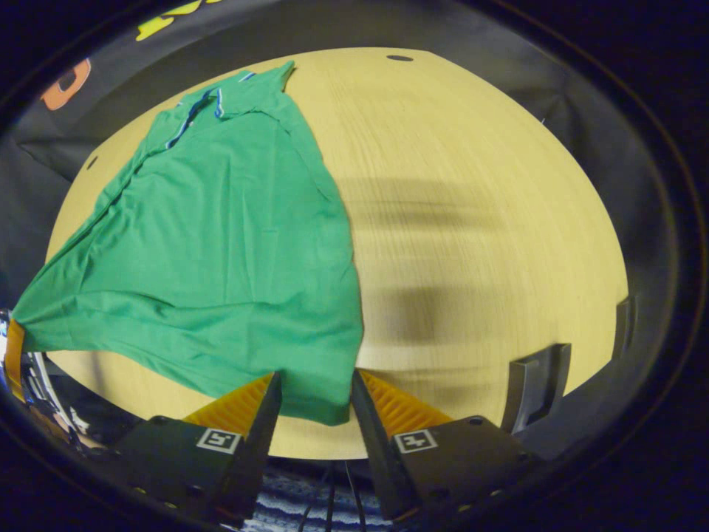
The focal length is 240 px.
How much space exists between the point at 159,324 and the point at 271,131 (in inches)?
9.15

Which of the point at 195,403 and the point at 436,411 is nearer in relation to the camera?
the point at 436,411

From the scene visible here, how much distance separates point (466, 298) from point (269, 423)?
0.138 m

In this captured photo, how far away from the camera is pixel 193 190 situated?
0.175m

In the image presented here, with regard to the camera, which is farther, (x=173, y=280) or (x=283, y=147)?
(x=283, y=147)

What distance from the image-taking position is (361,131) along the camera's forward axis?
0.190 metres

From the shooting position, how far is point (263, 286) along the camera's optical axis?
0.145 metres

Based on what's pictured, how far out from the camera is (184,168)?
0.186 m

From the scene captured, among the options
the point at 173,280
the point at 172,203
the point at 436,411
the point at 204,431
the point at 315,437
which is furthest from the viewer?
the point at 172,203

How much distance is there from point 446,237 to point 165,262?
0.222 meters

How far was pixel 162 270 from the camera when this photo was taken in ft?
0.496

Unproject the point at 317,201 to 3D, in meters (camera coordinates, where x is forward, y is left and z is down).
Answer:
(0.164, 0.026, -0.053)

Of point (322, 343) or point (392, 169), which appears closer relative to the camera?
point (322, 343)

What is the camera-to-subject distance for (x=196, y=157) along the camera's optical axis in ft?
0.630

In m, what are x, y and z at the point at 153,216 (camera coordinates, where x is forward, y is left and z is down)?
(0.170, 0.197, -0.060)

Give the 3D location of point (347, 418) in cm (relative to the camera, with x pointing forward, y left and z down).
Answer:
(12.2, 0.0, 10.9)

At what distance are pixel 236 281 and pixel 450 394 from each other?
166 millimetres

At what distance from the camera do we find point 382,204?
16.3 centimetres

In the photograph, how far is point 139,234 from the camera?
16.4cm

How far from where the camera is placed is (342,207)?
16.1 cm

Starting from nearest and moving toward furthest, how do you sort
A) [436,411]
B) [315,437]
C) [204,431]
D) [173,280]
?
[204,431], [436,411], [315,437], [173,280]

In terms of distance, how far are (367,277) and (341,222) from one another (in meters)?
0.045

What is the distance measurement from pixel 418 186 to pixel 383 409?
16.4 centimetres
